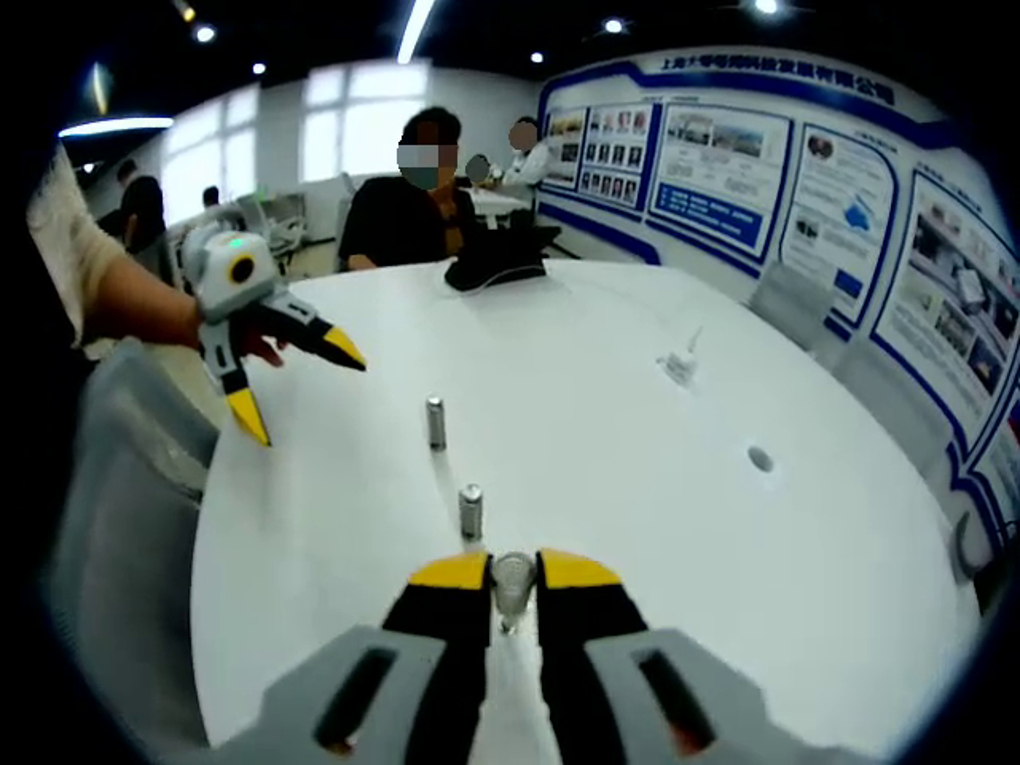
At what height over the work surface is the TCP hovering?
105 mm.

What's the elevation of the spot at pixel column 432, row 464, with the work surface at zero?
0 mm.

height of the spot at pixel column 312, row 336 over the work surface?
97 mm.

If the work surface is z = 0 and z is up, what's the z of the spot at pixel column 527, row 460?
0 mm.

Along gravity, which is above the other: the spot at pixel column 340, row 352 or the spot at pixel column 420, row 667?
The spot at pixel column 420, row 667.

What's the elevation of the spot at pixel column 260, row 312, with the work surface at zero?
121 mm.

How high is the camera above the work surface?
230 mm.

